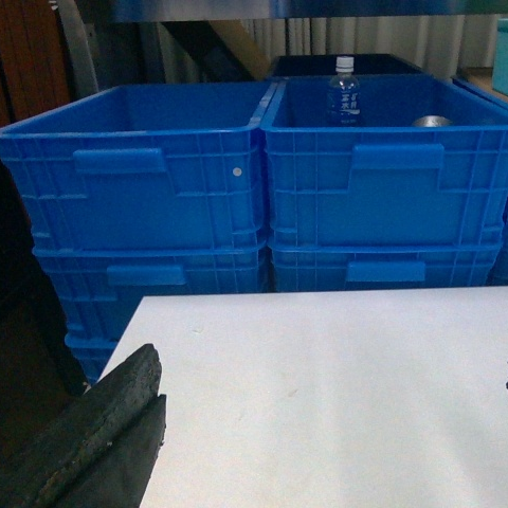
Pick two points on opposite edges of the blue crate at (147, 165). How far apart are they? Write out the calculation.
Real span ≈ 30.3 cm
Opposite edges: (9, 167), (262, 165)
Span in pixels = √((262 - 9)² + (167 - 165)²) = 253 px
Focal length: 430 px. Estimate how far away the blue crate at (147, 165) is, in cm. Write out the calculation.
Distance = focal length × real span / span in pixels = 430 × 30.3 / 253 = 51.5 cm
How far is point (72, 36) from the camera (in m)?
0.735
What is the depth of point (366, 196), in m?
0.529
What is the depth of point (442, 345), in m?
0.480
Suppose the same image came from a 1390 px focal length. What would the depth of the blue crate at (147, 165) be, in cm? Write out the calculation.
Distance = focal length × real span / span in pixels = 1390 × 30.3 / 253 = 166.5 cm
